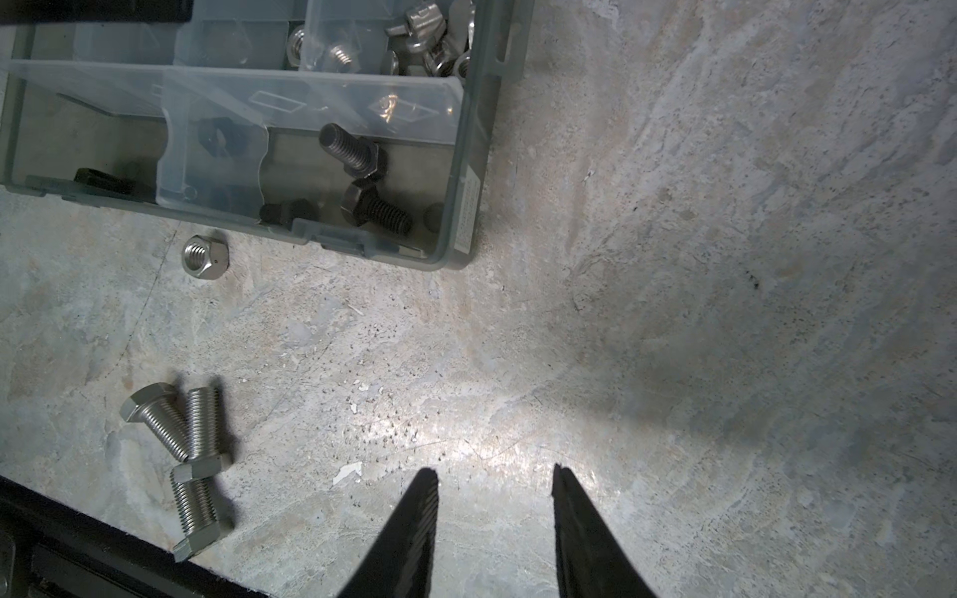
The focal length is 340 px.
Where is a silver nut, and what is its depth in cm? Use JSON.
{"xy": [204, 252], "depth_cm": 21.8}
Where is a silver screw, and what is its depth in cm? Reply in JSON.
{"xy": [147, 407], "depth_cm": 21.1}
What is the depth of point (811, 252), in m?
0.146
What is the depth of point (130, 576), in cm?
23.1
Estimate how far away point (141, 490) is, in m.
0.234
